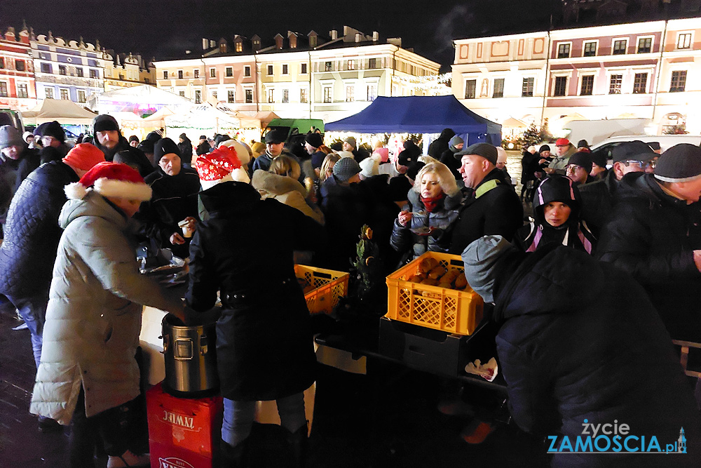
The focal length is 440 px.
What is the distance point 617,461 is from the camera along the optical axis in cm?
161

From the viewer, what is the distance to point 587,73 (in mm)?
31234

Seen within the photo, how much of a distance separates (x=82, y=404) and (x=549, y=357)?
2.36m

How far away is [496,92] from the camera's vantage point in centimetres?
3369

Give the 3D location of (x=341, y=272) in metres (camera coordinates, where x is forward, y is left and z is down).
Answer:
(3.00, 0.06, 0.26)

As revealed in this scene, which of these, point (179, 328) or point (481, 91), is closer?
point (179, 328)

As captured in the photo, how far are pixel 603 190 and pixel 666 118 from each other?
3256cm

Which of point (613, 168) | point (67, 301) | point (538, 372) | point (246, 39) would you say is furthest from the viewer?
point (246, 39)

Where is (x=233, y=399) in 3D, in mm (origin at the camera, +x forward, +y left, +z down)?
(2209, 587, 828)

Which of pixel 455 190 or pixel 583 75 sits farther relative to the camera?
pixel 583 75

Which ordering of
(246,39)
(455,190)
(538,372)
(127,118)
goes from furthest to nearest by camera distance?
(246,39) → (127,118) → (455,190) → (538,372)

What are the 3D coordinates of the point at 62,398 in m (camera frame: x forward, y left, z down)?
(2.29, 1.49, 0.85)

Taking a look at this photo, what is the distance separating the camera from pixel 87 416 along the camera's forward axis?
93.4 inches

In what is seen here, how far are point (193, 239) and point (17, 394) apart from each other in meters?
2.74

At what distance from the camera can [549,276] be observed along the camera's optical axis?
5.00 ft

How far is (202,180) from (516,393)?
5.51 ft

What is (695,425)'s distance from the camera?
1.59 metres

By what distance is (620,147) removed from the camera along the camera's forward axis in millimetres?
4273

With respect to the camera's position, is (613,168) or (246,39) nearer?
(613,168)

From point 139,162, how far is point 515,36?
110 ft

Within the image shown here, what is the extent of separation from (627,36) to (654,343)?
36106 mm

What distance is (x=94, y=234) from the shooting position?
221cm

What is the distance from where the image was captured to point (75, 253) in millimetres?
2258
